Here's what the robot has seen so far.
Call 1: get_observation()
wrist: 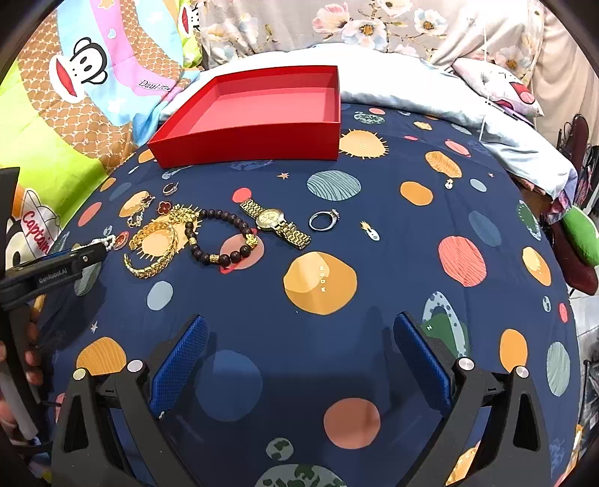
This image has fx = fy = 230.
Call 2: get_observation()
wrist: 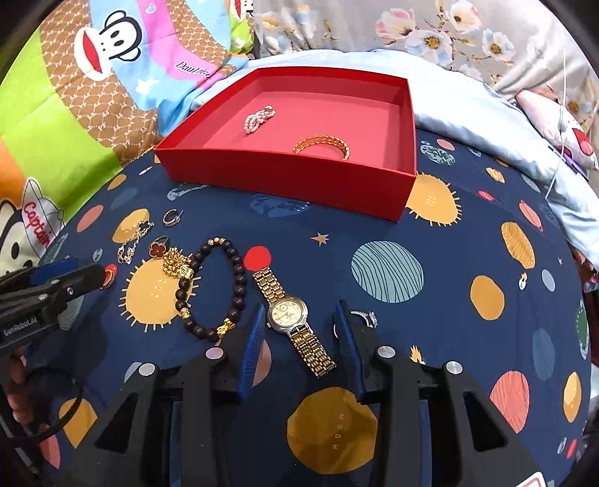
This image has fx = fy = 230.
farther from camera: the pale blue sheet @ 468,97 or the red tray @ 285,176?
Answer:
pale blue sheet
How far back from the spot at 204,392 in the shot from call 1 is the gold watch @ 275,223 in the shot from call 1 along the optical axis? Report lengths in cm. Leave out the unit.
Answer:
7.0
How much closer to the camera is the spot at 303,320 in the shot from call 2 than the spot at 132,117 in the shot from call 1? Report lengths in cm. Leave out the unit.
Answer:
21.5
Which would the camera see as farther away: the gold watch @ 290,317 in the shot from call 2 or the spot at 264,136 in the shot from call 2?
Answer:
spot at 264,136 in the shot from call 2
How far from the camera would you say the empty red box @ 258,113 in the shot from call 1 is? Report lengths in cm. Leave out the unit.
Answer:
31.6
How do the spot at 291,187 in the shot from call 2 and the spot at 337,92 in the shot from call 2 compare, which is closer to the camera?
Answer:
spot at 291,187 in the shot from call 2
